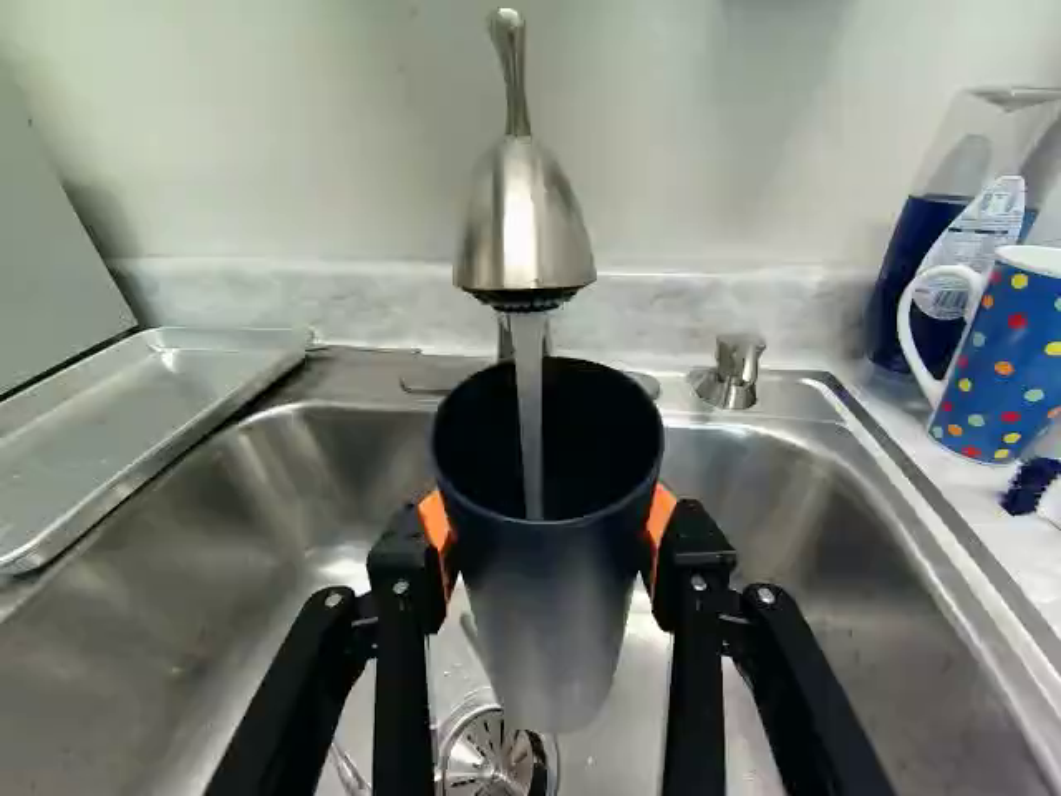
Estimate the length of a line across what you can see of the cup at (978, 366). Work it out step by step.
True span: about 14.4 cm
Opposite edges: (978, 274), (978, 461)
Span in pixels = 461 - 274 = 187 px
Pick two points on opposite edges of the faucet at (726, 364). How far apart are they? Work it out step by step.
True span: about 6.9 cm
Opposite edges: (719, 407), (732, 333)
Span in pixels = sqrt((732 - 719)^2 + (407 - 333)^2) = 75 px
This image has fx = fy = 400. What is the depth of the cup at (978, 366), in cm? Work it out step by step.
Depth = focal length * true span / span in pixels = 400 * 14.4 / 187 = 30.8 cm
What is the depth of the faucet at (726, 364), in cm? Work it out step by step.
Depth = focal length * true span / span in pixels = 400 * 6.9 / 75 = 36.8 cm
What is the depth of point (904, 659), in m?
0.24
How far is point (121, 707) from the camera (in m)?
0.27
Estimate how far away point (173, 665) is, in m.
0.31
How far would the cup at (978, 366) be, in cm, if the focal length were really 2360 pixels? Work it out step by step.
Depth = focal length * true span / span in pixels = 2360 * 14.4 / 187 = 181.7 cm
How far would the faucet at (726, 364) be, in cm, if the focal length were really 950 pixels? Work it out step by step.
Depth = focal length * true span / span in pixels = 950 * 6.9 / 75 = 87.4 cm
